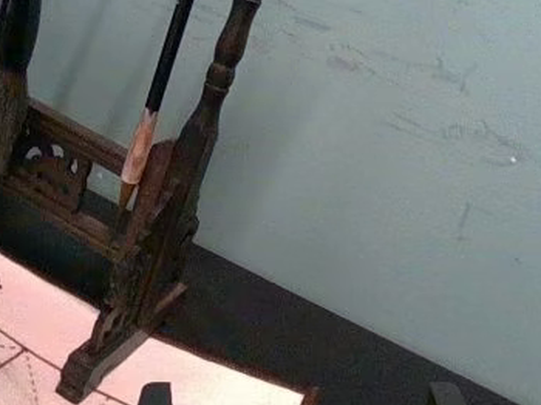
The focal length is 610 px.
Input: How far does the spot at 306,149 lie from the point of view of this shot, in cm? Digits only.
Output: 40.6
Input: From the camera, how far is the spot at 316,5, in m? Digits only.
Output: 0.378
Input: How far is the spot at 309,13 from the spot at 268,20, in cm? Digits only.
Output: 2.8
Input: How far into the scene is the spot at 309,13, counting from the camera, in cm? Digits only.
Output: 38.0
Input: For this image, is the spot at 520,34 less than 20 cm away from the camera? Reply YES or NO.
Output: NO
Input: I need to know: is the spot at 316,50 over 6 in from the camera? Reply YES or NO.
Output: YES
